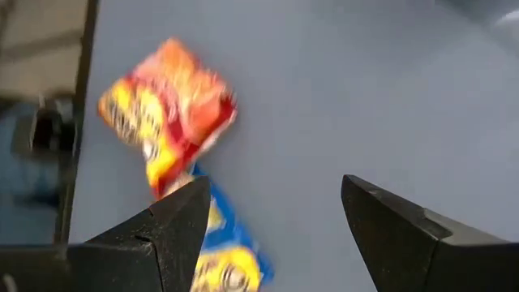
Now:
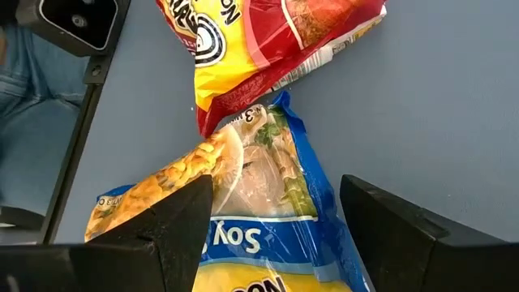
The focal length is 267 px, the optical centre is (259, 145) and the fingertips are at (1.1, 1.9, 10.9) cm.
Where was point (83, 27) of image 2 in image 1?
[55, 149]
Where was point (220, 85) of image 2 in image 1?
[160, 171]
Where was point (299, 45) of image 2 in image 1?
[195, 143]
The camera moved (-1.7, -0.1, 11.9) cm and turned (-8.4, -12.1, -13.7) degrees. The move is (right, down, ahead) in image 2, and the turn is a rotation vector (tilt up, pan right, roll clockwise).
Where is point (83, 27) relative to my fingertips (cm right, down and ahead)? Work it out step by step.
Same point in image 1: (55, 149)
Lens distortion: small
With the camera's turn undone = (55, 149) rotated by (8.4, 12.1, 13.7) degrees = (138, 74)
Parallax in x = 138 - 83 = 55 px
Pixels from centre = 138 - 259 = -121 px
Depth = (focal length · move right - pixels from centre · move ahead) / parallax = (267 · (-1.7) - (-121) · 11.9) / 55 = (-453.9 - (-1439.9)) / 55 = 986 / 55 = 17.9 cm
Right of the camera ≈ -12.0 cm
Down from the camera ≈ -8.0 cm
From the fingertips = (right, down, depth) - fingertips = (-12.0, -8.0, 17.9) - (1.1, 1.9, 10.9) = (-13.1, -9.9, 7.0) cm
Between the fingers? no
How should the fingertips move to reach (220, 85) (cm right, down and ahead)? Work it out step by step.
Same point in image 1: (160, 171)
Lens distortion: small
With the camera's turn undone = (160, 171) rotated by (8.4, 12.1, 13.7) degrees = (221, 115)
Parallax in y = 115 - 85 = 30 px
Pixels from centre = 115 - 145 = -30 px
Depth = (focal length · move down - pixels from centre · move ahead) / parallax = (267 · (-0.1) - (-30) · 11.9) / 30 = (-26.7 - (-357)) / 30 = 330.3 / 30 = 11.0 cm
Right of the camera = (x - centre x) · depth / focal length = (220 - 259) · 11.0 / 267 = -1.6 cm
Down from the camera = (y - centre y) · depth / focal length = (85 - 145) · 11.0 / 267 = -2.5 cm
From the fingertips = (right, down, depth) - fingertips = (-1.6, -2.5, 11.0) - (1.1, 1.9, 10.9) = (-2.7, -4.4, 0.1) cm
Between the fingers? no
